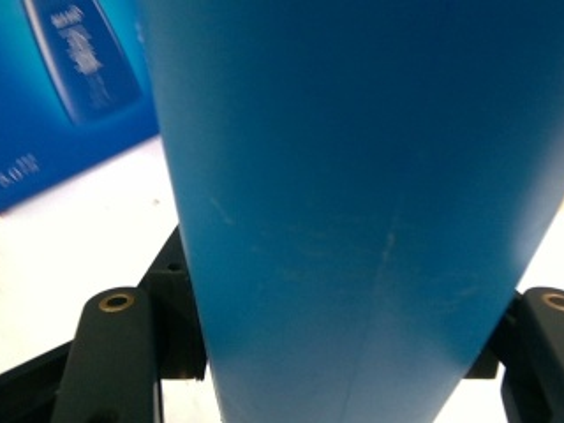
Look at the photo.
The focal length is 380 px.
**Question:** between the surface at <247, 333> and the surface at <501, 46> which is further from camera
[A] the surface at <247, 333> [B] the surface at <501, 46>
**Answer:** A

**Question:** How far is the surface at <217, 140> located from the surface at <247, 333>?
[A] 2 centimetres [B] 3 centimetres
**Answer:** B

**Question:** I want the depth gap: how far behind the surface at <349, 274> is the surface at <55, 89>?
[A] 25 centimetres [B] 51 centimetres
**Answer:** A

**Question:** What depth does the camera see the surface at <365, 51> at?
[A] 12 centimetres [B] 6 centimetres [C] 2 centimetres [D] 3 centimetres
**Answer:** D

